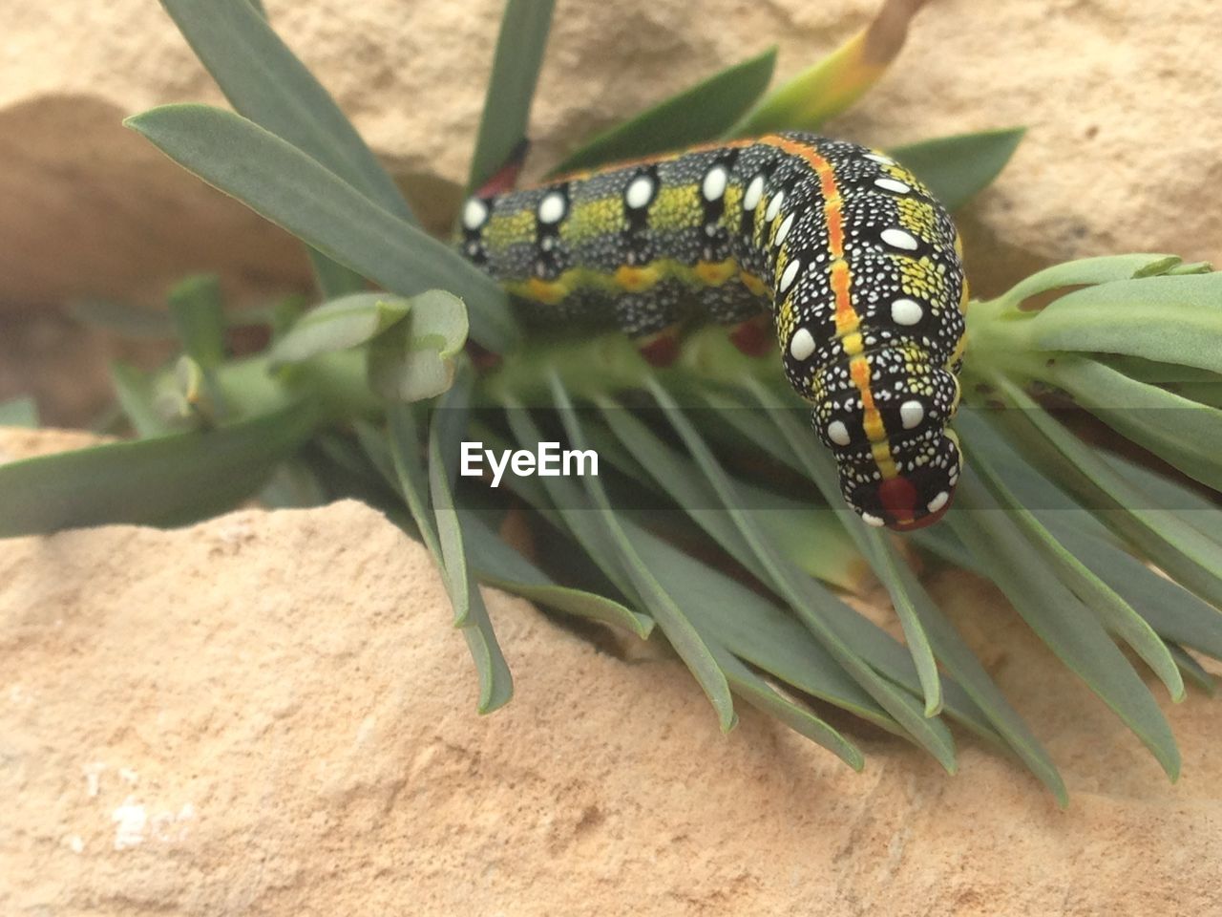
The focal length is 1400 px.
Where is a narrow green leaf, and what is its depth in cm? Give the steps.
Pixel: (935, 625)
Edge pixels: (759, 387), (1063, 804)
Apparent size = sqrt((1063 - 759)^2 + (804 - 387)^2) = 516 px
Actual size: about 4.6 cm
Distance = focal length * actual size / apparent size = 1400 * 4.6 / 516 = 12.5 cm
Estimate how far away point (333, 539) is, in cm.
12.9
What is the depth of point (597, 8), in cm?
16.0
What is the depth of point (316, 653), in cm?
12.4
